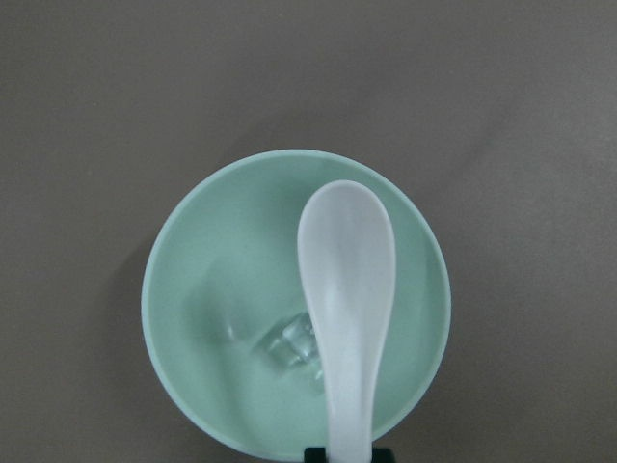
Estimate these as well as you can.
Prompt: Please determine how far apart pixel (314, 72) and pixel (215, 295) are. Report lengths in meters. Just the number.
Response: 0.148

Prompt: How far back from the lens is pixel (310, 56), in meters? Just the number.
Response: 0.278

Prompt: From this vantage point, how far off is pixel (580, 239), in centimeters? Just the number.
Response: 25.7

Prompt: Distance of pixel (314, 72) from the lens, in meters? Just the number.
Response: 0.276

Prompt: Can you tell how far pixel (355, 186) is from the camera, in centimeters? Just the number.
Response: 19.0

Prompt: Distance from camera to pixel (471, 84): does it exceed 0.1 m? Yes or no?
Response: Yes

